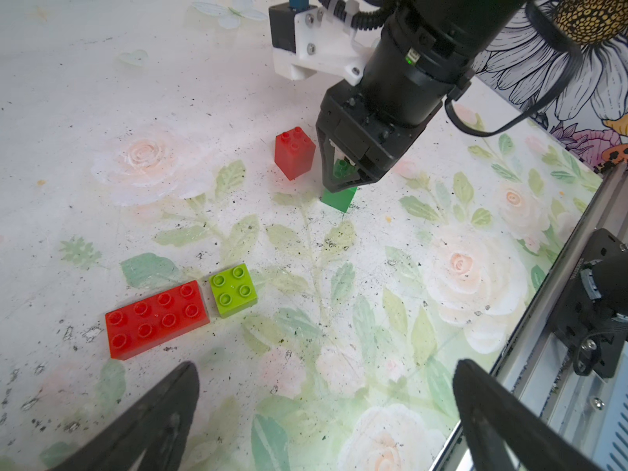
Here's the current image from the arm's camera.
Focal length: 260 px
> Tell me the distance between the camera and the lime square brick at column 232, row 289.
~222 mm
> Looking at this photo, what's the depth of the long red brick at column 157, row 318?
~207 mm
> Is the spot at pixel column 478, row 123 further away from the camera than the spot at pixel column 194, row 155?
Yep
> I want to know how far the spot at pixel column 120, row 144 is from the camera.
~290 mm
> Work out how far the spot at pixel column 484, row 191 is from the camera's viewpoint.
~347 mm
> Find the distance between the spot at pixel column 316, row 64 and the camera.
~205 mm
